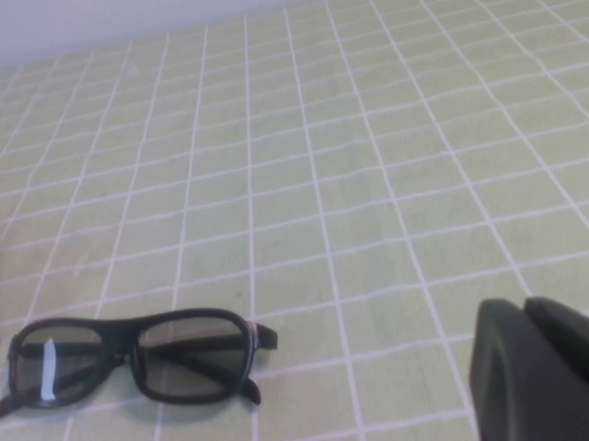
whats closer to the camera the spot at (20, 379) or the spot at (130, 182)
spot at (20, 379)
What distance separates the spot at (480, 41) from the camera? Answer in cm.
54.4
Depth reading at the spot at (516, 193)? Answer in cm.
37.2
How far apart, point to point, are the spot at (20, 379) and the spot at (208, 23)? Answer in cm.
52.9
